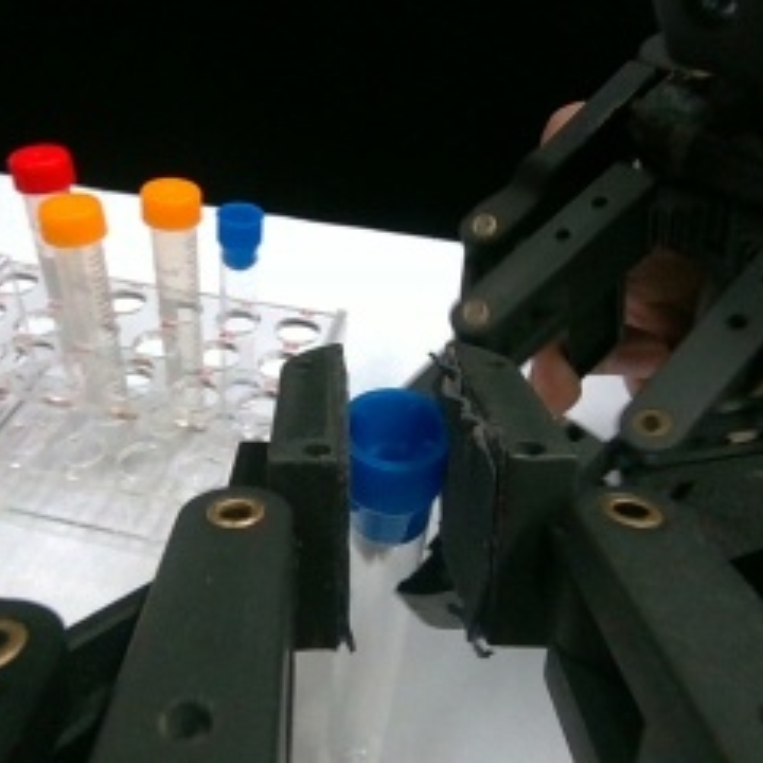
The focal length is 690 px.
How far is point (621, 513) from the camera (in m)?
0.070
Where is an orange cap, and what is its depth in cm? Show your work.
Location: (71, 217)
Edges: (39, 220), (103, 220)
Apparent size = 103 - 39 = 64 px
Physical size: about 2.0 cm
Depth = focal length * physical size / apparent size = 690 * 2.0 / 64 = 21.6 cm
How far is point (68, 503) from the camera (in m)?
0.280
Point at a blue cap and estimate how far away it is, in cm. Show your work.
Location: (398, 437)
Edges: (398, 389), (398, 542)
Apparent size = 542 - 389 = 153 px
Physical size: about 2.0 cm
Depth = focal length * physical size / apparent size = 690 * 2.0 / 153 = 9.0 cm
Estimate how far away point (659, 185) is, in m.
0.138
